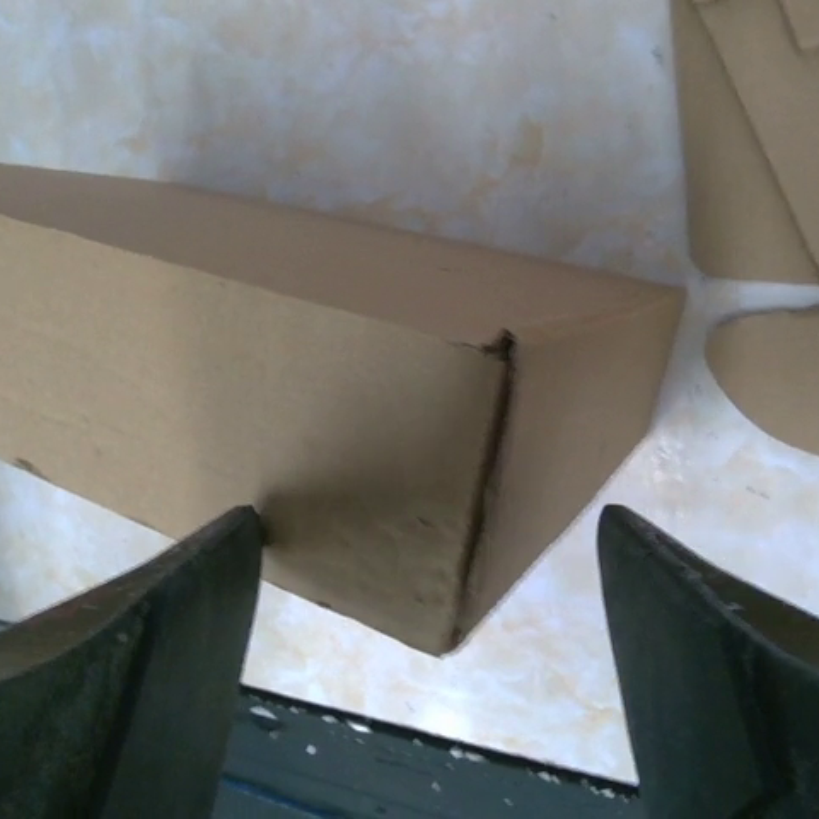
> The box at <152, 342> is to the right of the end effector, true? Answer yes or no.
no
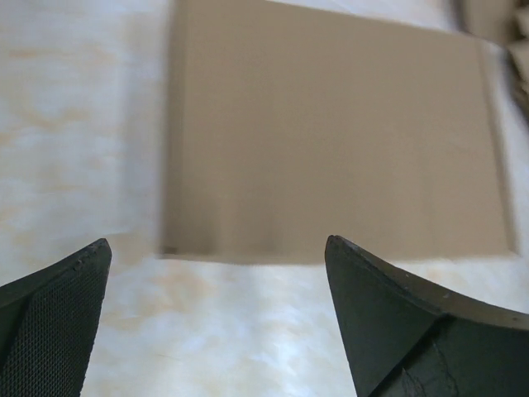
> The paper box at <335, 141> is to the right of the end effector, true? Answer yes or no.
yes
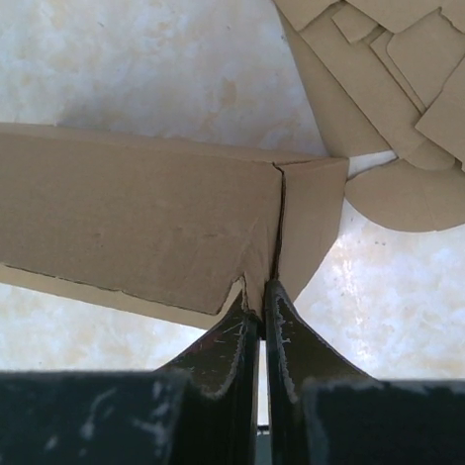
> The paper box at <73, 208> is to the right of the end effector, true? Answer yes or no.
no
